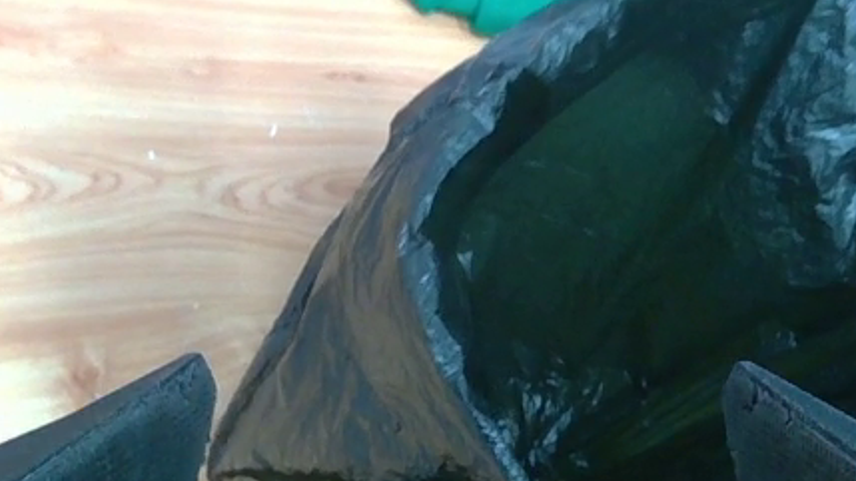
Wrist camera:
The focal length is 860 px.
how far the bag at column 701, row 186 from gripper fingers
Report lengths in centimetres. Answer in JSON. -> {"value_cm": 18.7}
